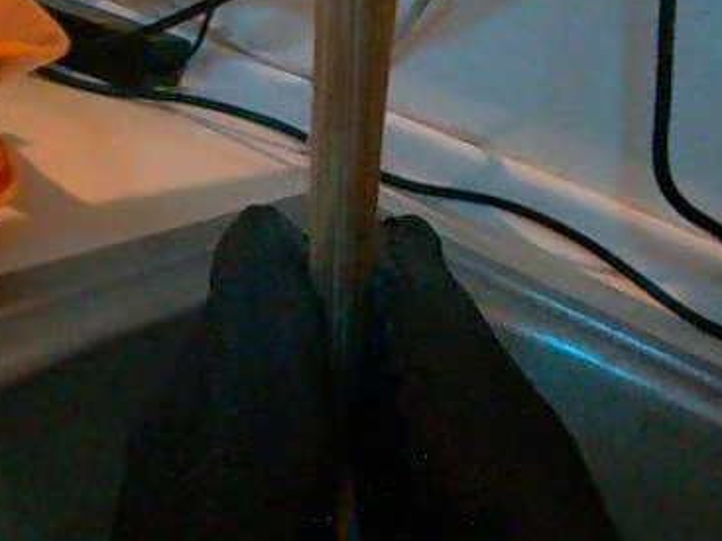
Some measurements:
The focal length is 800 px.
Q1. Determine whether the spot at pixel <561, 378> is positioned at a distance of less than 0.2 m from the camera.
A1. No.

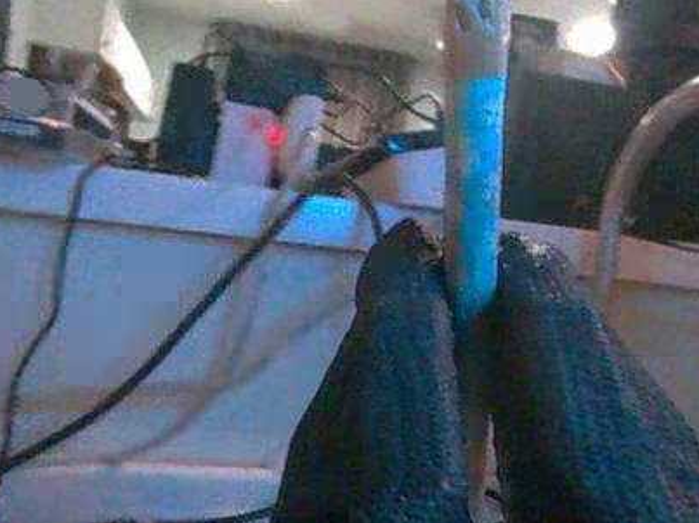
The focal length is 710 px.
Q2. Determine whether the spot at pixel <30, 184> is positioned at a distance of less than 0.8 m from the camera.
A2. Yes.

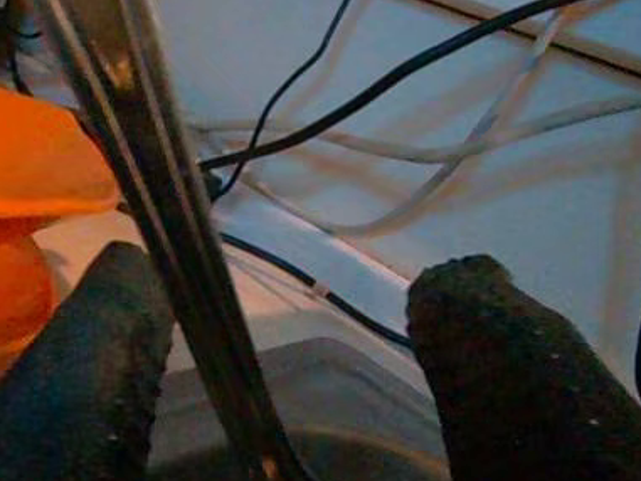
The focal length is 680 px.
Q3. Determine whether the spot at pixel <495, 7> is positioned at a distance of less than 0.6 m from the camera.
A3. Yes.

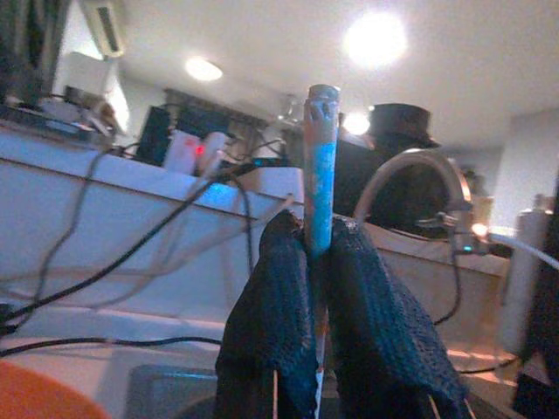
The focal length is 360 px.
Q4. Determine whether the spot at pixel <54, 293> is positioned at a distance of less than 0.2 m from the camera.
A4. No.

